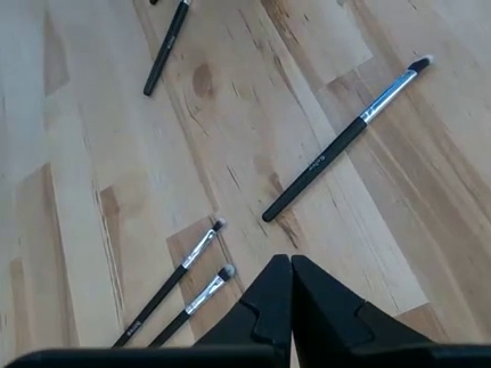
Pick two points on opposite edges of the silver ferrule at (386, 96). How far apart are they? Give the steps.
Real size ≈ 4.0 cm
Edge pixels: (363, 119), (412, 71)
Size in the image = √((412 − 363)² + (119 − 71)²) = 69 px
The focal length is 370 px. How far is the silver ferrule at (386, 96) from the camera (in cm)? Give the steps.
Distance from the camera = focal length × real size ÷ size in the image = 370 × 4.0 ÷ 69 = 21.4 cm
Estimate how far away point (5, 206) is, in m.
0.322
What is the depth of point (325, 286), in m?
0.082
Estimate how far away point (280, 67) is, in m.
0.254
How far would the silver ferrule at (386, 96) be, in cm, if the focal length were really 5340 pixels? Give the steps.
Distance from the camera = focal length × real size ÷ size in the image = 5340 × 4.0 ÷ 69 = 309.6 cm
